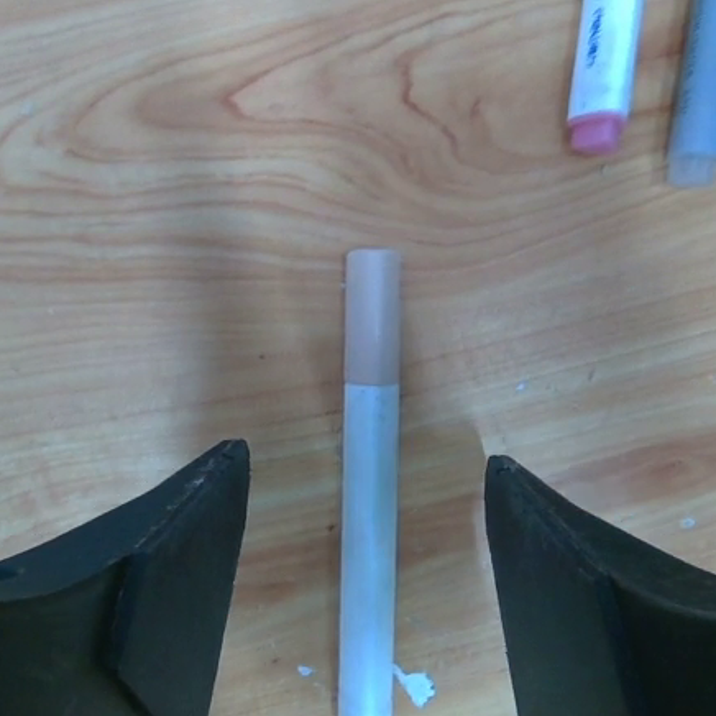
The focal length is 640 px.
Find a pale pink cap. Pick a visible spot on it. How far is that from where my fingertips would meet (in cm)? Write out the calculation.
Where the fingertips would meet: pixel (364, 463), depth ~ 14.9 cm
Pale pink cap: pixel (373, 319), depth ~ 14.3 cm
Ahead = object depth - fingertip depth = 14.3 - 14.9 = -0.6 cm
Right of the fingertips ~ 0.2 cm
Down from the fingertips ~ -3.3 cm
Straight-line distance = sqrt(ahead**2 + right**2 + down**2) = sqrt((-0.6)**2 + 0.2**2 + (-3.3)**2) = 3.4 cm
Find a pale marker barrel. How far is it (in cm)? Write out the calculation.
Pixel: (367, 592)
Opposite edges: (340, 507), (398, 508)
Size in the image = sqrt((398 - 340)**2 + (508 - 507)**2) = 58 px
Actual size ~ 1.4 cm
Depth = focal length * actual size / size in the image = 640 * 1.4 / 58 = 15.4 cm
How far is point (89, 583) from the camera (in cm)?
6.9
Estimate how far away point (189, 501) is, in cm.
10.5
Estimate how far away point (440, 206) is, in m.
0.15
